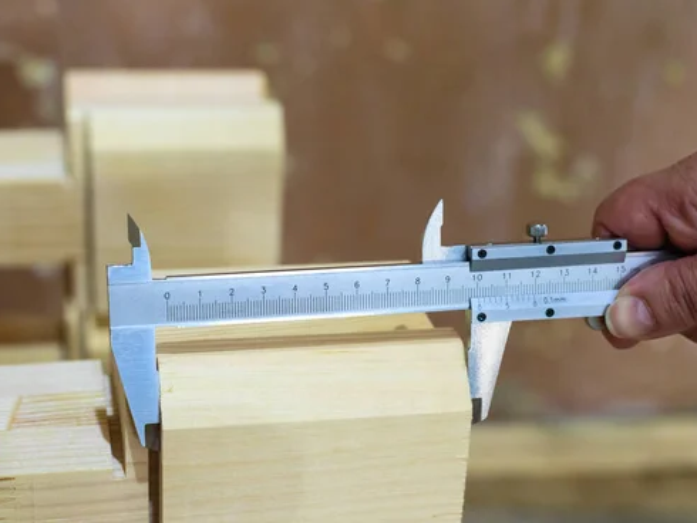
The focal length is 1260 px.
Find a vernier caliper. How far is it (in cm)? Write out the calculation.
Position in the image: (373, 292)
Endpoints: (113, 326), (667, 257)
Span in the image = √((667 − 113)² + (326 − 257)²) = 558 px
True span ≈ 18.4 cm
Depth = focal length × true span ÷ span in the image = 1260 × 18.4 ÷ 558 = 41.5 cm
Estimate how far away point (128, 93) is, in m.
0.582
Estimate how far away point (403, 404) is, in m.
0.395
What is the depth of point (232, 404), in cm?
38.7
